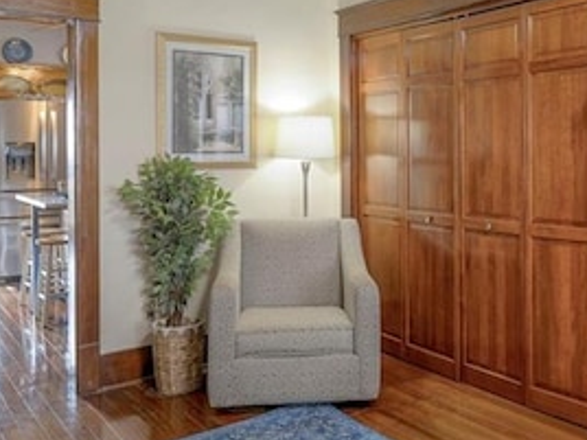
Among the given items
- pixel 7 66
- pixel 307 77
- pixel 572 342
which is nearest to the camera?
pixel 572 342

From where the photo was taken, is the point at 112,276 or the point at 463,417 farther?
the point at 112,276

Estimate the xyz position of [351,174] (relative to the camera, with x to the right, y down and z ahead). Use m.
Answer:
(0.41, -0.31, 4.59)

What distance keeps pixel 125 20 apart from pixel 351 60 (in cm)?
144

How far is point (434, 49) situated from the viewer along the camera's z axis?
391 centimetres

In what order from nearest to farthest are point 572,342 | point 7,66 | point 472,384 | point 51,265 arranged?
point 572,342 → point 472,384 → point 51,265 → point 7,66

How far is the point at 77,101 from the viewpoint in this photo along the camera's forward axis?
3.88 meters

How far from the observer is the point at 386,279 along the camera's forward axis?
4.46m

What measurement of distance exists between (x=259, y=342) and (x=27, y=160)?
522cm

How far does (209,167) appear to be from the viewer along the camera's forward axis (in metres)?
4.33

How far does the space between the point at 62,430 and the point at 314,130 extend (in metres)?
2.14

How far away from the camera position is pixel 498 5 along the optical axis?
11.3ft

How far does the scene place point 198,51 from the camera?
4234 mm

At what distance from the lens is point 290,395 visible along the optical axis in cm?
353

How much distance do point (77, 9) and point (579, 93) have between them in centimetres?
266

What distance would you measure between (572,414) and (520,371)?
36 cm

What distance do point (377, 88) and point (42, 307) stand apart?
330 cm

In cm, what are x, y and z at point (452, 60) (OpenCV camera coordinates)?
(91, -90, 379)

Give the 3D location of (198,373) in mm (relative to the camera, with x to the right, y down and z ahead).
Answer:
(-507, 846, 3949)

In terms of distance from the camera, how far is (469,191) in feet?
12.3

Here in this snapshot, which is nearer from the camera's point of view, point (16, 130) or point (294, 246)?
point (294, 246)

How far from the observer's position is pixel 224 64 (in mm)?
4338

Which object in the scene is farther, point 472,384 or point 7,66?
point 7,66
